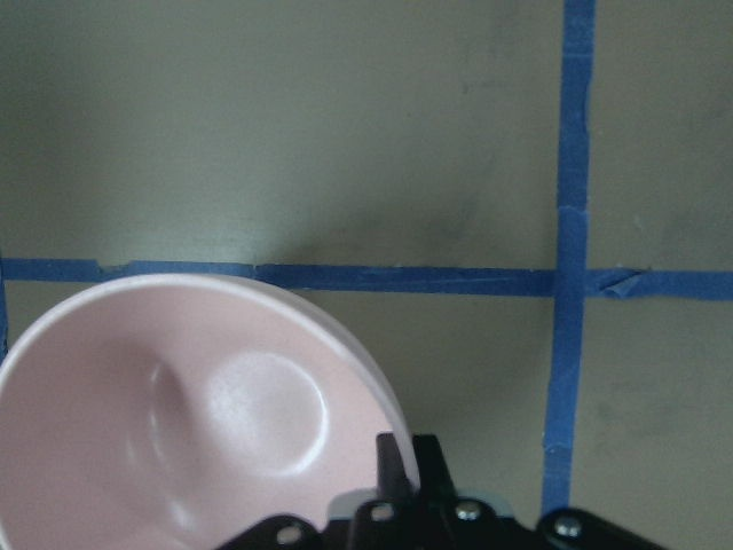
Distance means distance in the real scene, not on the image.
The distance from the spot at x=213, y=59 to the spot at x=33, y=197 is 3.9 inches.
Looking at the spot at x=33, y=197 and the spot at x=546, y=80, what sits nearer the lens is the spot at x=546, y=80.
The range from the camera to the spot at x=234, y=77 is 7.8 inches.
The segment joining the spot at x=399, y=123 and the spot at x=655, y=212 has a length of 3.6 inches.
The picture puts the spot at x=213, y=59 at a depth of 7.9 inches.
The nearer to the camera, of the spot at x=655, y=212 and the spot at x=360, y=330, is the spot at x=655, y=212.
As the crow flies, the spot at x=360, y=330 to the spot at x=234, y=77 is 4.2 inches.
